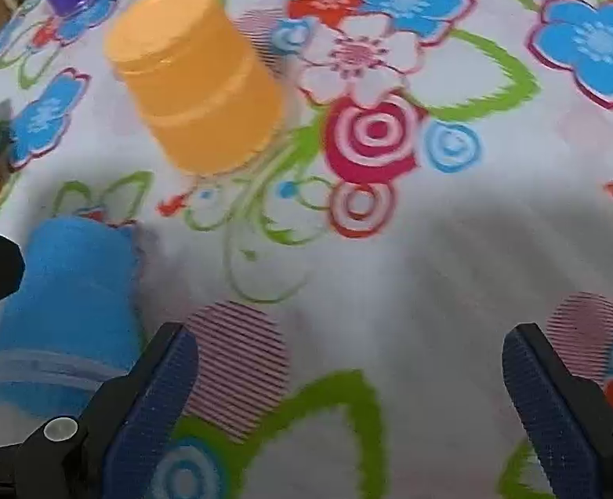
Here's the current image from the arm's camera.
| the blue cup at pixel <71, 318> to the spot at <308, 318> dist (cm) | 9.3 |
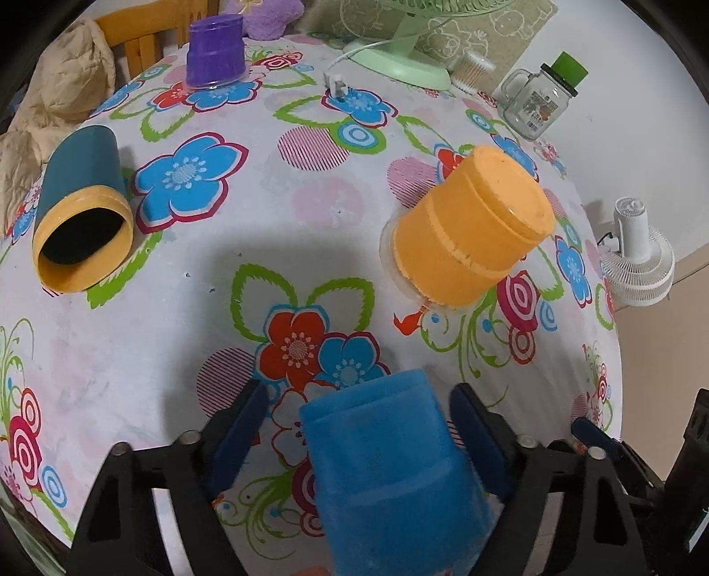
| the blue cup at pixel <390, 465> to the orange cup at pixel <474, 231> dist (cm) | 9.6 |
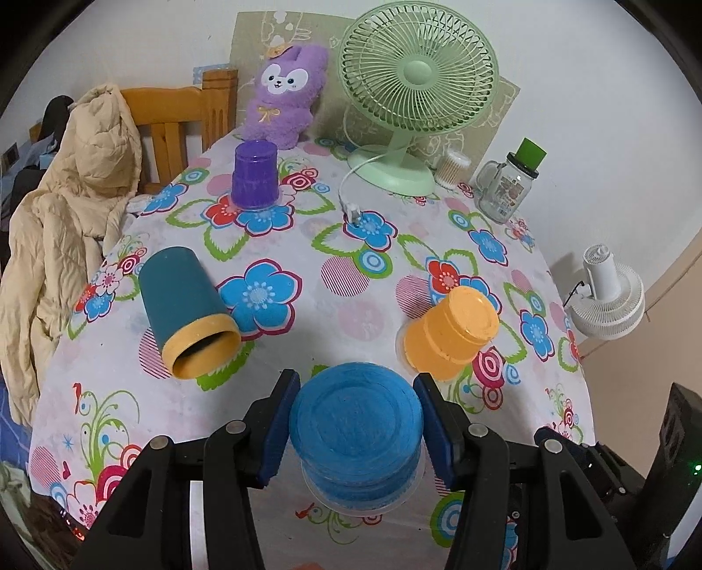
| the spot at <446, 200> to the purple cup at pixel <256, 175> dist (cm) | 35.0 |
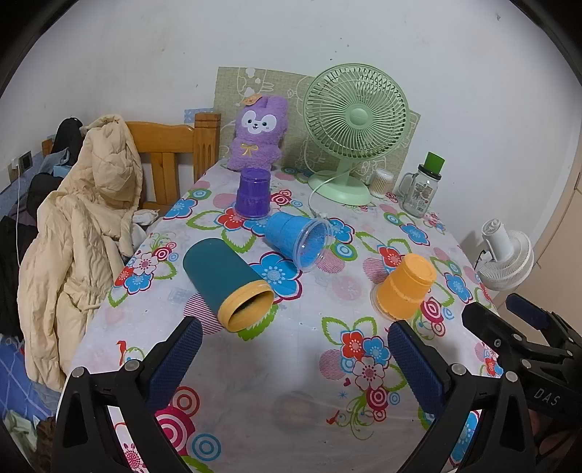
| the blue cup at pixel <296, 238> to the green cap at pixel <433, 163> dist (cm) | 46.7 |
